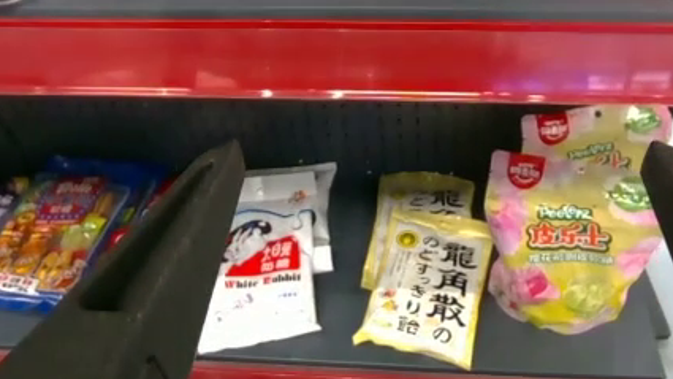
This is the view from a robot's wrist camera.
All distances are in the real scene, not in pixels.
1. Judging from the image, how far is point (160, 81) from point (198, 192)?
approximately 19.6 centimetres
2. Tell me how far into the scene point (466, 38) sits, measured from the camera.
approximately 25.0 centimetres
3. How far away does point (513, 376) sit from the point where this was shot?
approximately 54.7 centimetres
